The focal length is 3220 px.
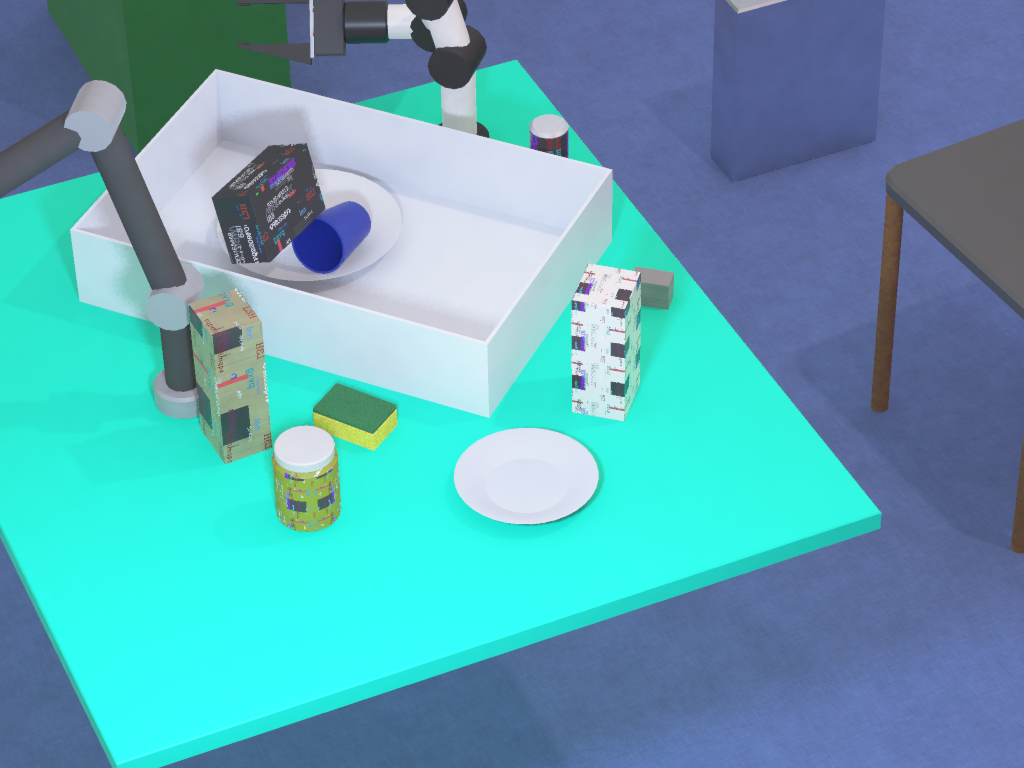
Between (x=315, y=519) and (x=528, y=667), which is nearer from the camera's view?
(x=315, y=519)

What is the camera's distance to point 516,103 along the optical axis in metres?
4.61

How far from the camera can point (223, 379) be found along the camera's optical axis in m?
3.94

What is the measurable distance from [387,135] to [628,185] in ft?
4.14

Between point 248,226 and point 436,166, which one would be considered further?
point 436,166

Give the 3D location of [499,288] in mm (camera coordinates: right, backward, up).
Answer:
(-17, -4283, 127)

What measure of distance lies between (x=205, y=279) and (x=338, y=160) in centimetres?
40.3

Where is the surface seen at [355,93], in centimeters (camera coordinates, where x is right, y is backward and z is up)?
(-28.4, -584.5, 52.8)

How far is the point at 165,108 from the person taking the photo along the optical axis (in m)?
5.66

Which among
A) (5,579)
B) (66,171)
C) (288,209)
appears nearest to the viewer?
(288,209)

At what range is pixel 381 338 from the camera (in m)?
4.08

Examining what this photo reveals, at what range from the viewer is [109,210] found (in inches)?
168.58

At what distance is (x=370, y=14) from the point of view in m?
4.47

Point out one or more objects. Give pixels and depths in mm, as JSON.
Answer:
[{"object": "sponge", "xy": [355, 416], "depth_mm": 4040}, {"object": "plate", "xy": [526, 476], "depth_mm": 3994}]

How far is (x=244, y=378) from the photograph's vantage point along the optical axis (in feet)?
12.98

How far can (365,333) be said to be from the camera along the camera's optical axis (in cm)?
408.8

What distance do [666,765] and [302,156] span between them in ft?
3.39

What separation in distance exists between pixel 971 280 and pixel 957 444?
0.42 m
